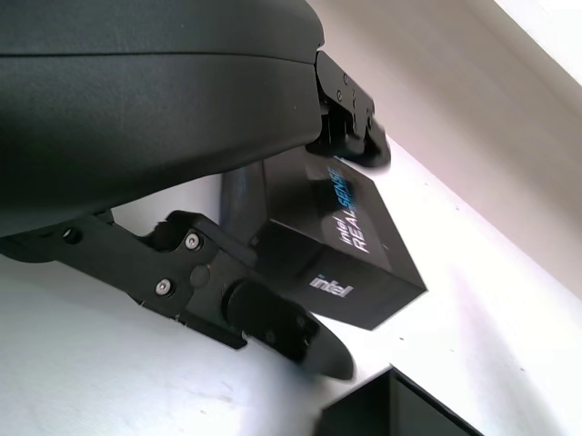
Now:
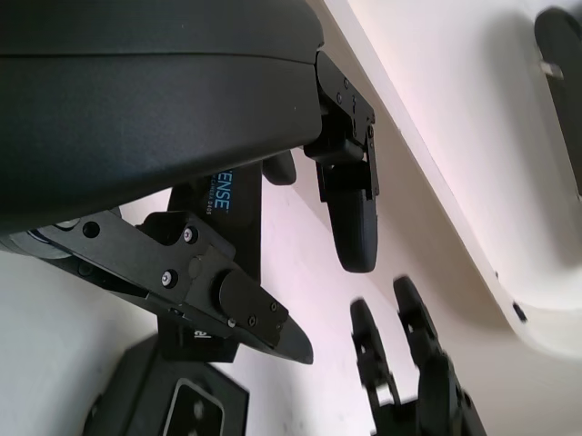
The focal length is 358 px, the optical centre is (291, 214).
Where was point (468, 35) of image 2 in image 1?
out of view
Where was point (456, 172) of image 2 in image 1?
out of view
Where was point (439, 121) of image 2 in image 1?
out of view
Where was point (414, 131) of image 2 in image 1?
out of view
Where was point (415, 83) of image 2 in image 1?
out of view
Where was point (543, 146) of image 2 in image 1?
out of view
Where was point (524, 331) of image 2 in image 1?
out of view
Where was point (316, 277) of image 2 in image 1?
[532, 282]
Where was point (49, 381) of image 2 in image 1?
out of view
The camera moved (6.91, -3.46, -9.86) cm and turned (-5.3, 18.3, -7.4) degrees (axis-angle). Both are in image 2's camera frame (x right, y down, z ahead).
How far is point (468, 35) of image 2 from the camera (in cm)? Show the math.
Match in image 1: out of view, so can't triangulate
Estimated depth ≈ 48.8 cm
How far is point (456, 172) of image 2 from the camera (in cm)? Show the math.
Match in image 1: out of view, so can't triangulate
Estimated depth ≈ 59.4 cm
